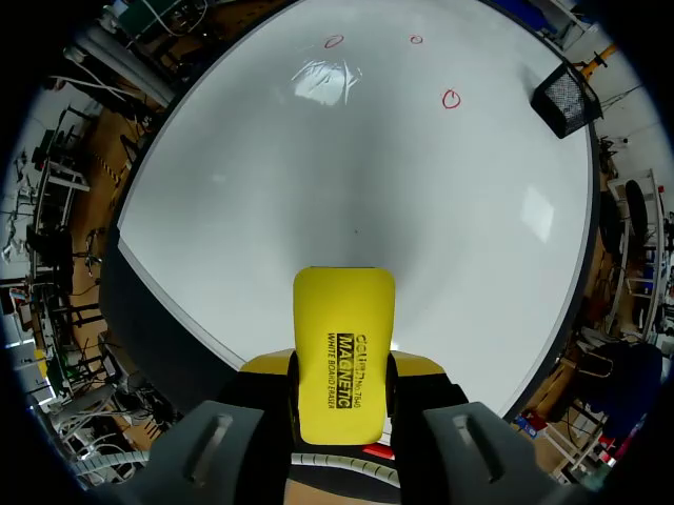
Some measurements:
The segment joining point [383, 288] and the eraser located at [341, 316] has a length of 2 centimetres.
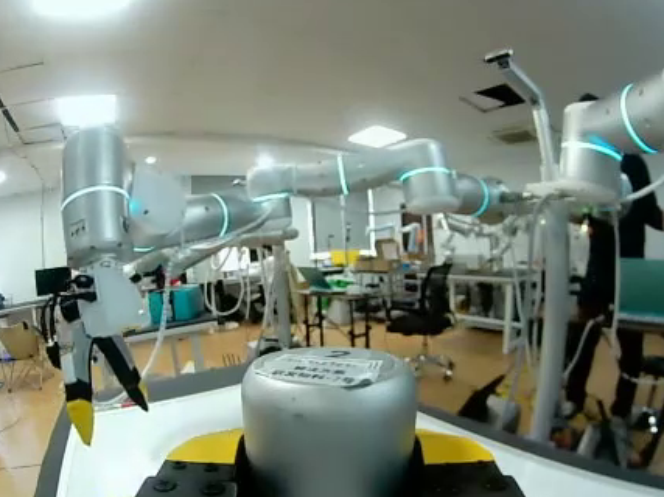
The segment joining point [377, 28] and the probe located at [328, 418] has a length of 257 centimetres.
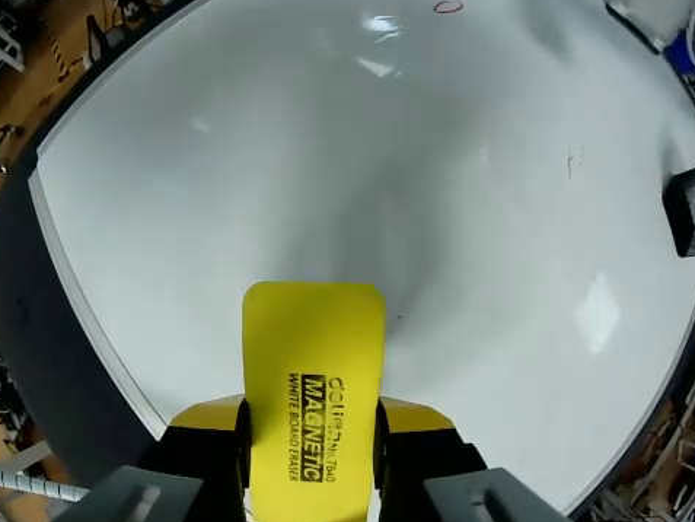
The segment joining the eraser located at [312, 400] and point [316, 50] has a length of 21 centimetres.
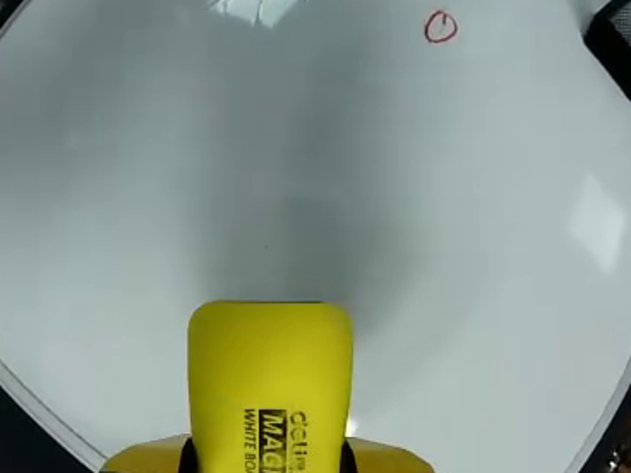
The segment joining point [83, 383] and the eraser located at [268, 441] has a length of 15 centimetres.
